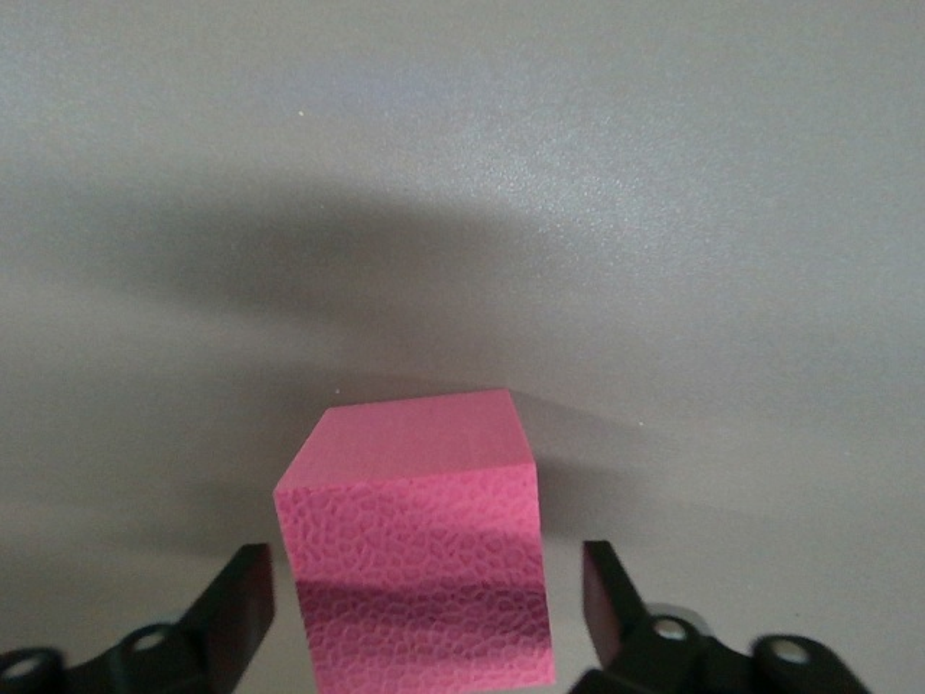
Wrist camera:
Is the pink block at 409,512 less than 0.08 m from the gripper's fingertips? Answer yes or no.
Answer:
Yes.
